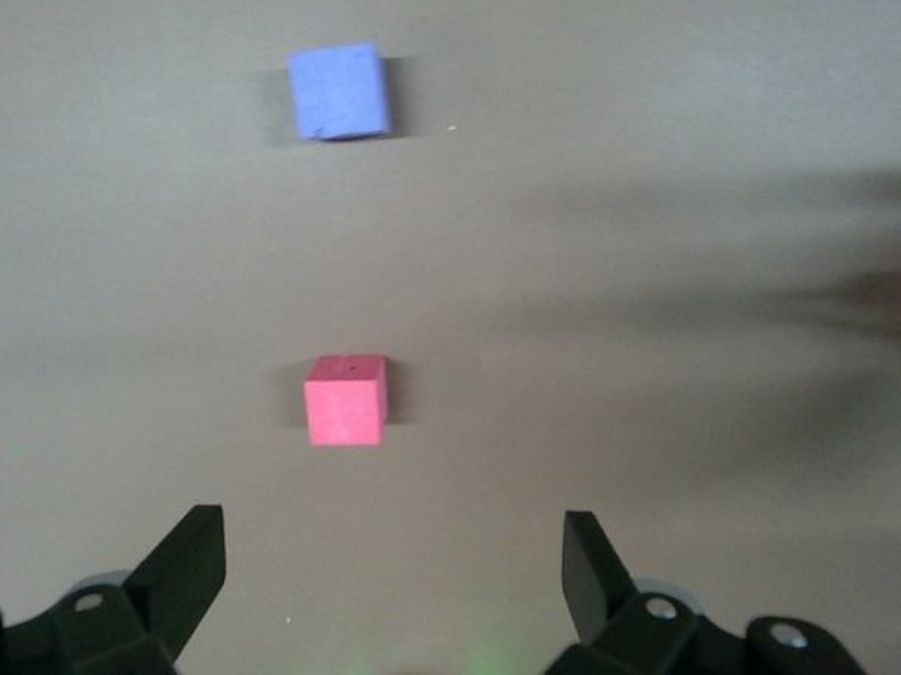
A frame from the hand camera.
Q1. How far sideways must you move the gripper to be aligned with the block at pixel (339,82)?
A) left by 0.055 m B) right by 0.055 m
A1. A

Q2. Along the approach vector, what's the offset from the TCP to the block at pixel (339,82)?
A) 0.261 m B) 0.489 m
A2. A

Q3. Identify whether the end effector should move up or down in the wrist image to point at the block at pixel (339,82).
A) down B) up
A3. B

